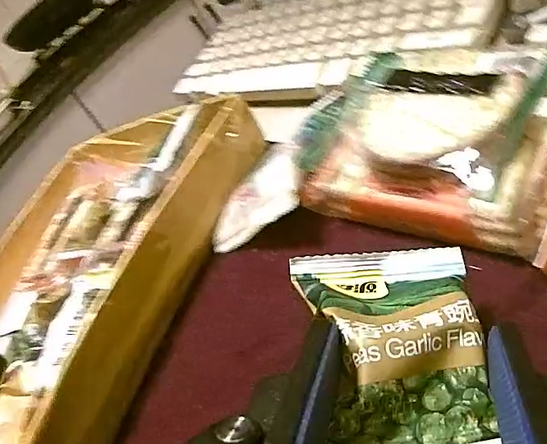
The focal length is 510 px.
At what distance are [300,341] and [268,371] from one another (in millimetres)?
17

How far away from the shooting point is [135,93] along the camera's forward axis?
1.098m

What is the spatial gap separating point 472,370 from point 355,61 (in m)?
0.207

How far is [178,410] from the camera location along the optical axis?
203 mm

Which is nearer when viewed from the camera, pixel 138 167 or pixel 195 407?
pixel 195 407

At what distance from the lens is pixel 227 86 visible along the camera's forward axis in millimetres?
356

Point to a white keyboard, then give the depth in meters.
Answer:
(502, 25), 0.220 meters

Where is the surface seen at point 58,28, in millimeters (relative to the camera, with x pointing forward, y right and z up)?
(1160, -582, 473)

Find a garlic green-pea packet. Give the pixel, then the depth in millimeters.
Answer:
(399, 350), 117 millimeters

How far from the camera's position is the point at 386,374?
11.5 centimetres

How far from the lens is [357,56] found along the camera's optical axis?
0.277 meters

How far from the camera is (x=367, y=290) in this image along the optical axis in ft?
0.440

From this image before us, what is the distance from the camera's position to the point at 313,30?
0.327m

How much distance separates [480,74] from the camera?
0.594 ft

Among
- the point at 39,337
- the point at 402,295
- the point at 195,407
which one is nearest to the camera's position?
the point at 402,295

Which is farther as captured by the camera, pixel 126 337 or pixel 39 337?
pixel 39 337

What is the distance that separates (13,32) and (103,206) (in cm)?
101.6

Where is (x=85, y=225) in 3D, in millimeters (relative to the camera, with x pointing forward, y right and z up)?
(335, -132, -3)

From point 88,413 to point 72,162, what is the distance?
0.283 meters
